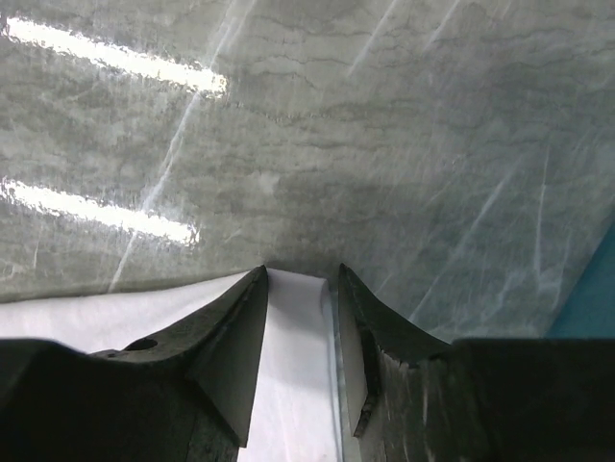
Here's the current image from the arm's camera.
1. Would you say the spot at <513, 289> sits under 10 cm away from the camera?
No
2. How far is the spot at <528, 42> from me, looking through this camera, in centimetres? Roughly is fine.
12 cm, roughly.
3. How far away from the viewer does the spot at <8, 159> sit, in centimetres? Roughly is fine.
Its depth is about 14 cm.
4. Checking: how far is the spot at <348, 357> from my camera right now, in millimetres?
Depth: 108 mm.
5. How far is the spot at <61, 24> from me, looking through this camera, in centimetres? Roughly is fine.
Somewhere near 12 cm.
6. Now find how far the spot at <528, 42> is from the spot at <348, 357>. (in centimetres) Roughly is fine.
Straight line: 12 cm.
